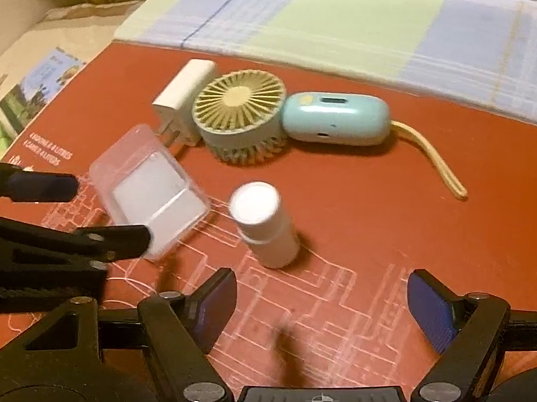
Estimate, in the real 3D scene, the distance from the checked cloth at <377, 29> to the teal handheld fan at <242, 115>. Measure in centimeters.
Around 15.5 cm.
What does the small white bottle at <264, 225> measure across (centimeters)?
Around 2.6 cm.
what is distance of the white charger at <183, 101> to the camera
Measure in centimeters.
Around 25.7 cm.
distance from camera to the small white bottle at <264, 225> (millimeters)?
Around 185 mm.
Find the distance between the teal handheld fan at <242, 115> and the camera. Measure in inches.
Around 9.7 in.
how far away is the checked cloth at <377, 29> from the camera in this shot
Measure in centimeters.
Around 32.8 cm.
